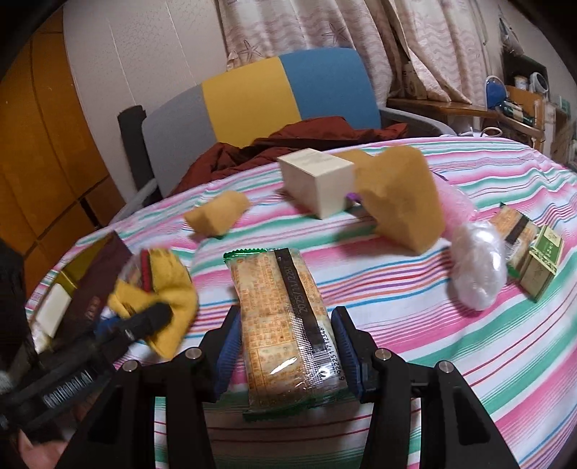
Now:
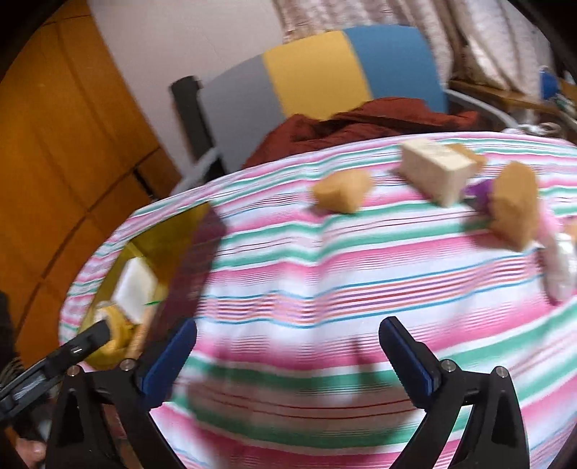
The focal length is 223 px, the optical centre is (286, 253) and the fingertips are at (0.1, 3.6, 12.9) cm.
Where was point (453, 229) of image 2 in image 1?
[322, 240]
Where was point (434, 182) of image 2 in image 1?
[307, 192]
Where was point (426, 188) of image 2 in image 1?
[305, 202]
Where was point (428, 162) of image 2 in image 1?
[298, 171]
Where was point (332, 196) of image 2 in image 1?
[199, 220]
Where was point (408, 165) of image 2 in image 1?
[287, 179]
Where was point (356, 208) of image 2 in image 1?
[225, 230]
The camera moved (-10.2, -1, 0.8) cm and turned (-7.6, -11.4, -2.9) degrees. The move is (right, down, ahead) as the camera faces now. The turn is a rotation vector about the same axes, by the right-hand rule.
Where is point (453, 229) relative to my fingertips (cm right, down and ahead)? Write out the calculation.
Match in image 1: (322, 240)
Lens distortion: too large to triangulate
Depth ≈ 18.6 cm
Right of the camera ≈ 17.7 cm
Down from the camera ≈ -2.5 cm
From the fingertips = (right, down, depth) - fingertips = (17.7, -2.5, 18.6) - (0.1, 3.6, 12.9) = (17.6, -6.1, 5.7) cm
Between the fingers? no
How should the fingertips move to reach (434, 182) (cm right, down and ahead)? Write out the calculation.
Match in image 1: (307, 192)
Lens distortion: too large to triangulate
Depth ≈ 21.1 cm
Right of the camera ≈ 17.4 cm
Down from the camera ≈ -8.4 cm
From the fingertips = (right, down, depth) - fingertips = (17.4, -8.4, 21.1) - (0.1, 3.6, 12.9) = (17.3, -12.0, 8.2) cm
Between the fingers? no
